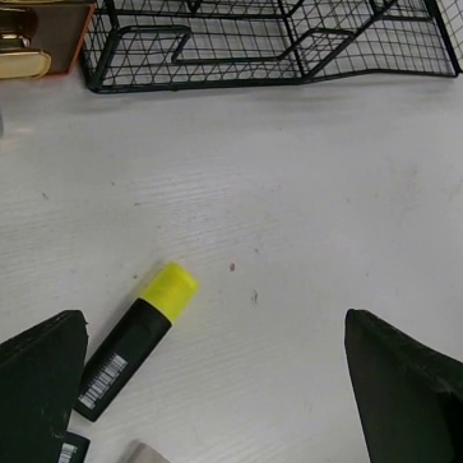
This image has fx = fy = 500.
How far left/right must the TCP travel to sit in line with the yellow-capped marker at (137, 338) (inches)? Left by 2 in.
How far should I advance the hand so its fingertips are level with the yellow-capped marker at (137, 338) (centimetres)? 7 cm.
